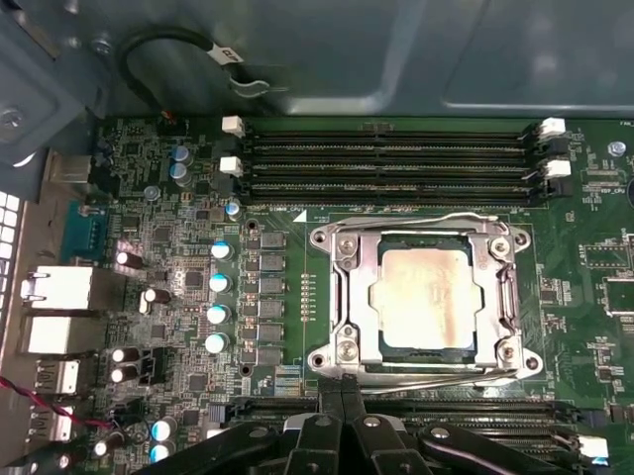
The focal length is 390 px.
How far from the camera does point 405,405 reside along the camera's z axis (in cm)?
16.7

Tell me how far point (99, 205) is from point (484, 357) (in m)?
0.190

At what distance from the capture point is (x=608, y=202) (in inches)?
7.36

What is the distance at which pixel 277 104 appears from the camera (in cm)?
19.4

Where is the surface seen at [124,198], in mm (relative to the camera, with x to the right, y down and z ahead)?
(-93, -21, 190)

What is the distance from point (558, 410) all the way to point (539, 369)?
0.66 inches

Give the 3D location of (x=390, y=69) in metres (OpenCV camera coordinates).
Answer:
(0.032, -0.074, 0.167)

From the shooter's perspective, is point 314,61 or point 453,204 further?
point 453,204

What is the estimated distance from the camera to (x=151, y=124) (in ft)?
0.650

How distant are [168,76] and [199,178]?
47 mm

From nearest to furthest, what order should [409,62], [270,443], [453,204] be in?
1. [270,443]
2. [409,62]
3. [453,204]

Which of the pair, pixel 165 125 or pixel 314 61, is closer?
pixel 314 61

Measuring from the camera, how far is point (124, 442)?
16.8 cm

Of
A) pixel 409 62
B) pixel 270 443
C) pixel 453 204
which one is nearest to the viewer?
pixel 270 443

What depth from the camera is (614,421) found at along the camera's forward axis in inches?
6.57

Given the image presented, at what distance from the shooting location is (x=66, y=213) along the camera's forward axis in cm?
17.5

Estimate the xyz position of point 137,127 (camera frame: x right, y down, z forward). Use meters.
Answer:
(-0.090, -0.058, 0.198)

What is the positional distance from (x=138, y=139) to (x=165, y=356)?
0.108 m

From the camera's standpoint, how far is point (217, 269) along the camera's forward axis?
18.2 centimetres

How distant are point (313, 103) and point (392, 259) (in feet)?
0.283

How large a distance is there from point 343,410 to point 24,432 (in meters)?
0.127

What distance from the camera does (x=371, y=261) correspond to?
0.175 meters

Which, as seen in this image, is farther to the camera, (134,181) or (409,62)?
(134,181)
